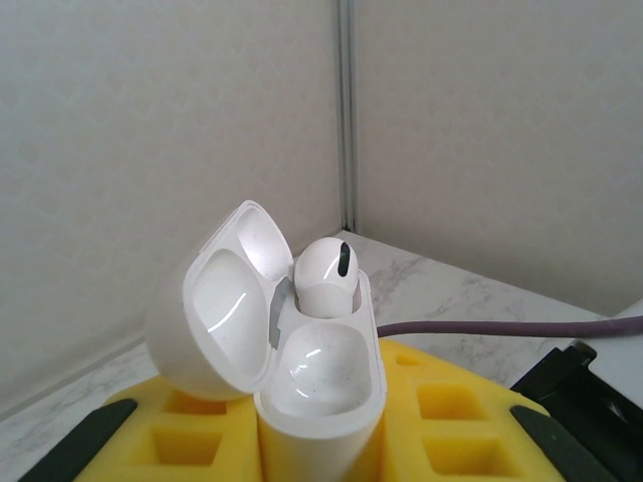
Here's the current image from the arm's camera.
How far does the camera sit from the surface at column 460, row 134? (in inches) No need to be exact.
31in

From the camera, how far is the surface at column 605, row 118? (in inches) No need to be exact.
24in

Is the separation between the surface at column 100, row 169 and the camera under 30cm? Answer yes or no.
No

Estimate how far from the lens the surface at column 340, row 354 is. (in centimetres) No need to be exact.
7cm

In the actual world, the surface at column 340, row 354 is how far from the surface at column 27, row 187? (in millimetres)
587mm

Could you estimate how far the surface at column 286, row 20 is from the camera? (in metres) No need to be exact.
0.74m

